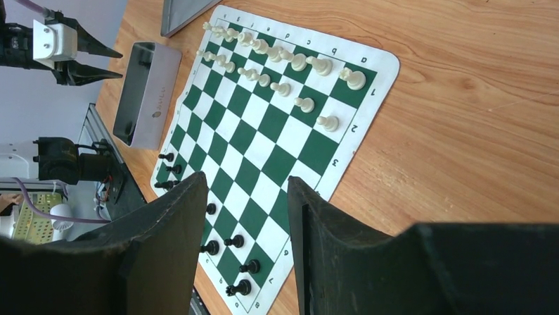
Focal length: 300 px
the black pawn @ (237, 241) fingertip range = 9.5 inches
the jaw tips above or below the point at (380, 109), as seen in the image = below
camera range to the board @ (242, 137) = 15.5 inches
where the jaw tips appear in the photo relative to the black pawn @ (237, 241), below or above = above
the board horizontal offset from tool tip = left 0.6 inches
